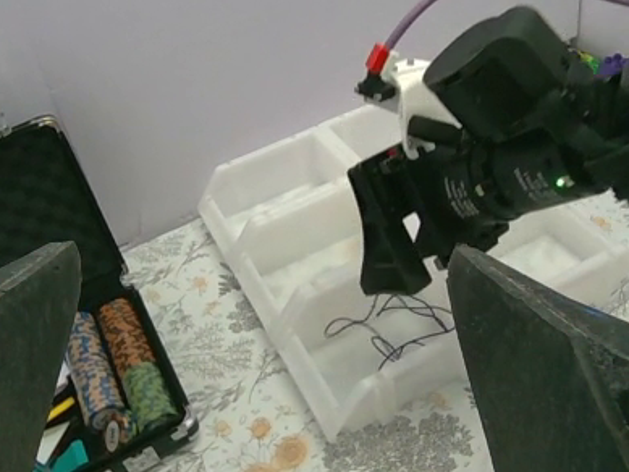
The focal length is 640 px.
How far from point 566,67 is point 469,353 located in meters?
0.271

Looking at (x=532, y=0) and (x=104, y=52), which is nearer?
(x=104, y=52)

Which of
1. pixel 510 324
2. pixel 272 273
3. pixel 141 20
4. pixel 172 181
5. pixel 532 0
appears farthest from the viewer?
pixel 532 0

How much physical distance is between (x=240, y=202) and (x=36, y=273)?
0.702 metres

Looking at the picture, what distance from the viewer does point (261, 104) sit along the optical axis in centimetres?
80.3

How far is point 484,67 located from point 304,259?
1.442 feet

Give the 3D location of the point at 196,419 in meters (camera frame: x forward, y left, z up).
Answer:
(0.596, 0.110, -0.169)

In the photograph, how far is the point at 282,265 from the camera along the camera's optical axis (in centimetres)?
74.9

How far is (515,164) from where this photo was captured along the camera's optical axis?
382 mm

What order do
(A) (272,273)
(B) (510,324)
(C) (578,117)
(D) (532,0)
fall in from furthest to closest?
(D) (532,0) > (A) (272,273) > (C) (578,117) > (B) (510,324)

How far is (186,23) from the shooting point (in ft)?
2.272

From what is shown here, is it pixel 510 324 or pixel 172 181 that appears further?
pixel 172 181

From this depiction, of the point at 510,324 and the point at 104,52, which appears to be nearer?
the point at 510,324

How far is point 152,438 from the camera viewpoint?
57.8 cm

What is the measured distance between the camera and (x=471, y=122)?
1.216 feet

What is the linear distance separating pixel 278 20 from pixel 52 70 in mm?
271

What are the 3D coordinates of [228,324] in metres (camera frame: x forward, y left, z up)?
(0.706, 0.095, -0.096)

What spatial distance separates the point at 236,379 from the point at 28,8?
43.0cm

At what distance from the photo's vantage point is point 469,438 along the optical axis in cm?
58.2

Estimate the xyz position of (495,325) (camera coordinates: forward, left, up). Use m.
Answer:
(0.124, -0.034, -0.017)

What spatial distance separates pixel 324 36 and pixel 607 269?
424 millimetres

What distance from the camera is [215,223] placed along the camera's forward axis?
0.775m

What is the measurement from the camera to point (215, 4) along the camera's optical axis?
697 millimetres
